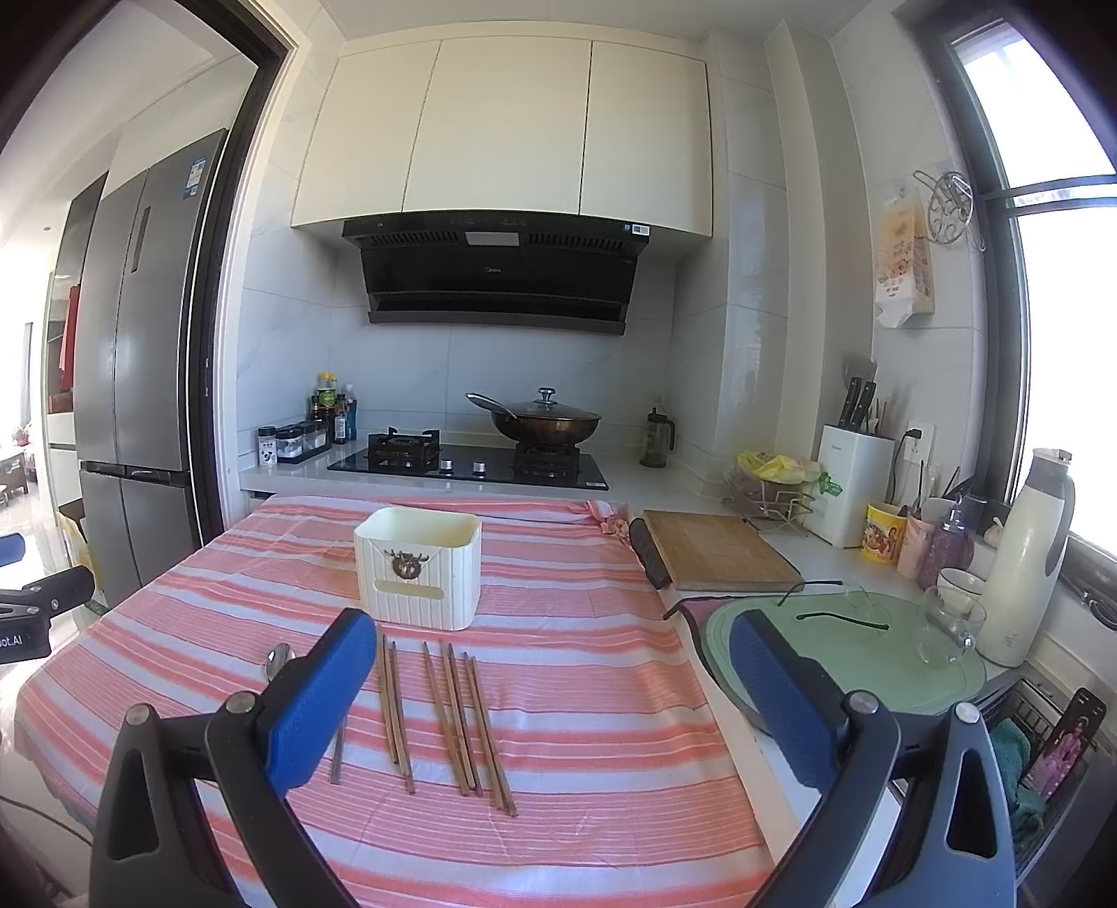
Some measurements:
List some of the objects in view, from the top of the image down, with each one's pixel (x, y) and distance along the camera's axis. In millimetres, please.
- black range hood: [570, 272], 1229 mm
- yellow paper cup: [884, 533], 669 mm
- wooden cutting board: [699, 552], 667 mm
- white plastic basket: [418, 567], 516 mm
- metal spoon: [282, 652], 402 mm

